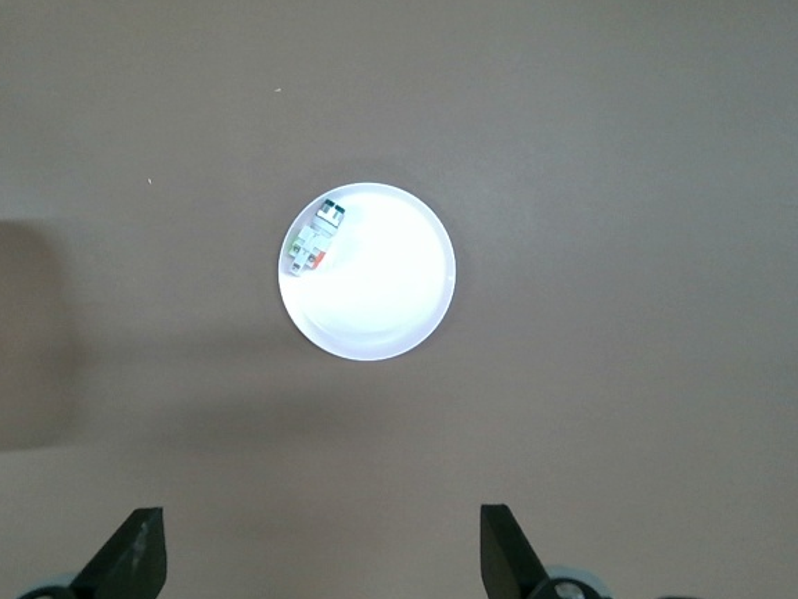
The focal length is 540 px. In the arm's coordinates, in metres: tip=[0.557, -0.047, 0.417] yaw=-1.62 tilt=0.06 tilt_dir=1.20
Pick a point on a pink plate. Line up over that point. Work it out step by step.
Pink plate: at (383, 312)
Spot straight below the gripper: (365, 338)
Error right in the picture: about 0.019 m
Error up in the picture: about 0.028 m
Picture right, in the arm's axes = (cos(yaw), sin(yaw)) = (cos(-1.62), sin(-1.62)) = (-0.049, -0.999)
Picture up, in the arm's axes = (-sin(yaw), cos(yaw)) = (0.999, -0.049)
Move = error right * picture right + error up * picture up = 0.019 * (-0.049, -0.999) + 0.028 * (0.999, -0.049) = (0.027, -0.020) m
New position = tip + move = (0.557, -0.047) + (0.027, -0.020) = (0.584, -0.067) m
Distance to move = sqrt(0.027^2 + (-0.020)^2) = 0.034 m
Lined up before the move (within 0.02 m)? 0.034 >= 0.02, so no
